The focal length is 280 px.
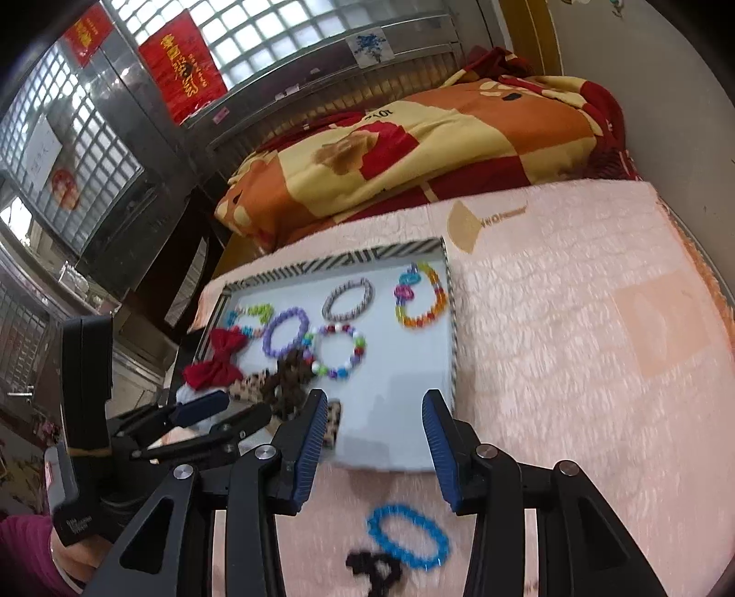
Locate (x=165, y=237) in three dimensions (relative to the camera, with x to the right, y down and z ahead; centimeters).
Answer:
(-66.7, -28.6, 71.1)

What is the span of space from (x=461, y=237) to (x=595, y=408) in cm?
23.7

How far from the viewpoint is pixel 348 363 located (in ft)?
0.91

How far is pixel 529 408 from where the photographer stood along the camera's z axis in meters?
0.20

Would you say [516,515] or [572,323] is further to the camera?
[572,323]

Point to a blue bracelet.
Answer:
[409,537]

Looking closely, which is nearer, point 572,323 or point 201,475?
point 201,475

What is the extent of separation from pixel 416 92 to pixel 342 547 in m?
0.76

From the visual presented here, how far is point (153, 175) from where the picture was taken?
1.706 feet

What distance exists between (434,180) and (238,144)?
505 millimetres

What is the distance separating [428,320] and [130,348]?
213.7cm

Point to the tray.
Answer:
(449,322)

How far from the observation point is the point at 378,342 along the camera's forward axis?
11.14 inches

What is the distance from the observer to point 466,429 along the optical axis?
0.291ft

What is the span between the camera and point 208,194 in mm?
622

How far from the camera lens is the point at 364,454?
0.23m

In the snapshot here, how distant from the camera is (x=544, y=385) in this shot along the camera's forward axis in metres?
0.20

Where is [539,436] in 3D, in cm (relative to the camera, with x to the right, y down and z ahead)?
(13.5, 8.8, 18.4)

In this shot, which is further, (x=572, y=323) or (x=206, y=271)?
(x=206, y=271)
